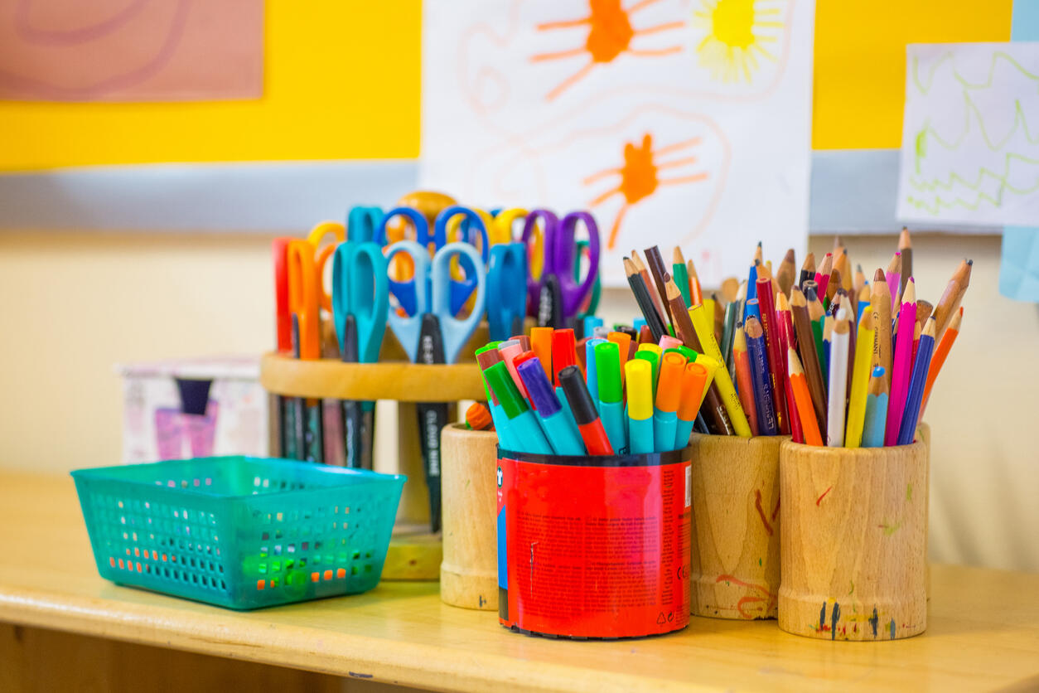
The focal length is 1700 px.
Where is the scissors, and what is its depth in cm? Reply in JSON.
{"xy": [434, 339], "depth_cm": 104.3}
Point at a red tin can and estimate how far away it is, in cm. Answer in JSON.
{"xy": [593, 545], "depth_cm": 89.5}
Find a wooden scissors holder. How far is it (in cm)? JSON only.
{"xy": [408, 394], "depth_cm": 103.1}
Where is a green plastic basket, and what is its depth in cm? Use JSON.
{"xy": [240, 529], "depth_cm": 95.8}
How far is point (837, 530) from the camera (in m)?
0.902
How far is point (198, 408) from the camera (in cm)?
127.8
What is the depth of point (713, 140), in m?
1.236
